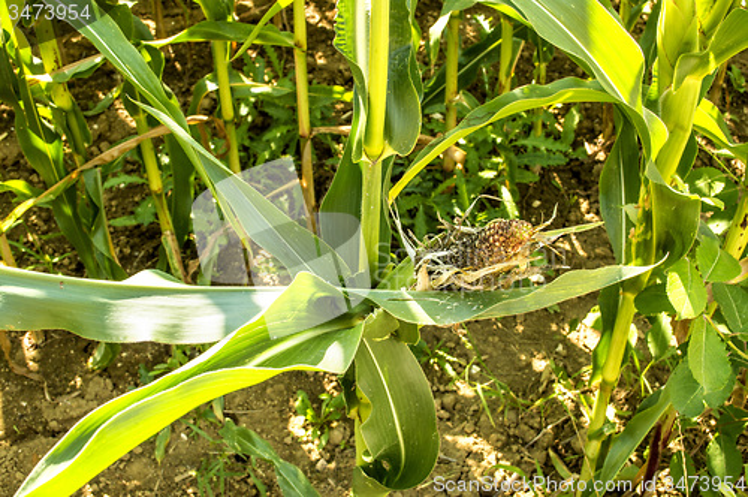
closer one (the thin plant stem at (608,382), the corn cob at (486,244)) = The corn cob.
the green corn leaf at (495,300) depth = 4.3 feet.
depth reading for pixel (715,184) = 5.3 feet.
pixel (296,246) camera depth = 4.8 feet.
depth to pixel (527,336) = 7.3 feet.
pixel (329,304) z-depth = 4.5 feet.
